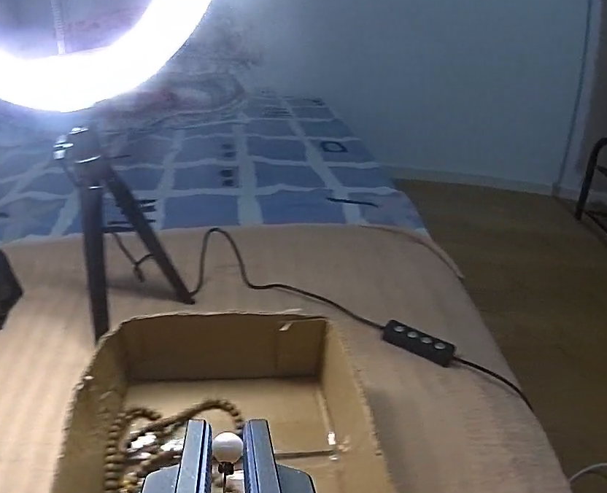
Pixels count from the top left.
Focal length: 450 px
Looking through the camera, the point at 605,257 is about 139.0 centimetres away.
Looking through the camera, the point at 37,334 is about 37.6 centimetres away.
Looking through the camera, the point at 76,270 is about 47.8 centimetres away.
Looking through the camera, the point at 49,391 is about 31.5 centimetres away.
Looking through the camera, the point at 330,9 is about 143.8 centimetres away.
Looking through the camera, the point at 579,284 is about 121.6 centimetres away.
